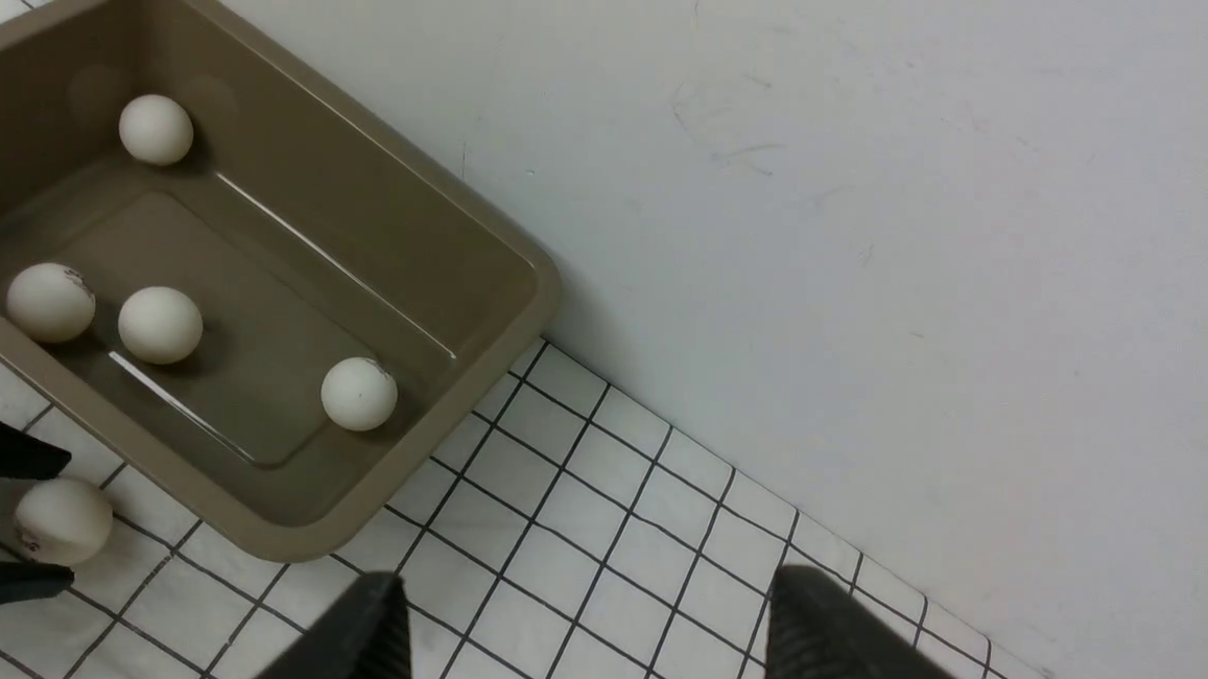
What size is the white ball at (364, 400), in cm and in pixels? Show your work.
True size ≈ 3.9 cm
Endpoints: (332, 368), (384, 420)
Apparent size = √((384 − 332)² + (420 − 368)²) = 74 px
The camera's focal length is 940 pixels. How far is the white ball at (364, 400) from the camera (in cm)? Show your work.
Distance = focal length × true size / apparent size = 940 × 3.9 / 74 = 49.5 cm
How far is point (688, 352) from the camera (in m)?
0.55
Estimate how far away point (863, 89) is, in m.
0.40
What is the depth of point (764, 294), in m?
0.49
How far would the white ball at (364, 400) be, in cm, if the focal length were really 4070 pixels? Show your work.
Distance = focal length × true size / apparent size = 4070 × 3.9 / 74 = 214.5 cm
